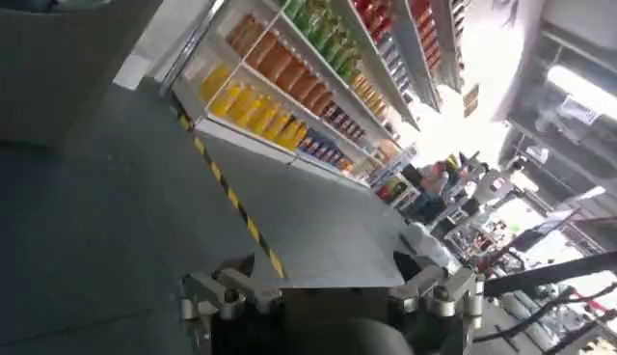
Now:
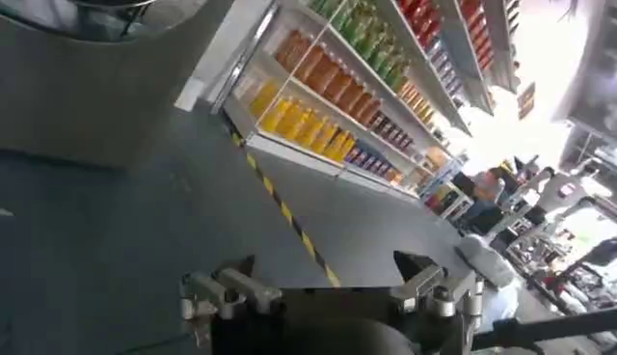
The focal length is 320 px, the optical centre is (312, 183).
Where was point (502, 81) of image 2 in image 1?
[449, 81]
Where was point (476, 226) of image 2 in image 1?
[422, 215]
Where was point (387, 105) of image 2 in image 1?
[339, 96]
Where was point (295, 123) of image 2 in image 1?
[247, 109]
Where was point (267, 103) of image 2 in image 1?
[218, 87]
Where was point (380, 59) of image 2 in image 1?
[333, 51]
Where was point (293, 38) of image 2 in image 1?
[246, 22]
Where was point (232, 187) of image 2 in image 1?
[177, 171]
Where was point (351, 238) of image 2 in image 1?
[298, 225]
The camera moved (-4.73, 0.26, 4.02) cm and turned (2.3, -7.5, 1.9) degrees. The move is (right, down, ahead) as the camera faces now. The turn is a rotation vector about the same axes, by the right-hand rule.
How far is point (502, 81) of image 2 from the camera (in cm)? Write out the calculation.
Same point in image 1: (449, 81)
Lens distortion: small
With the camera's turn undone = (449, 81) rotated by (-2.3, 7.5, -1.9) degrees = (496, 83)
Shift in x = 496 − 502 = -6 px, too small to triangulate
Depth ≈ 318.8 cm
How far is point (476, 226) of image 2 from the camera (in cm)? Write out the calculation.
Same point in image 1: (422, 215)
Lens distortion: small
With the camera's turn undone = (422, 215) rotated by (-2.3, 7.5, -1.9) degrees = (473, 226)
Shift in x = 473 − 476 = -3 px, too small to triangulate
Depth ≈ 541.9 cm
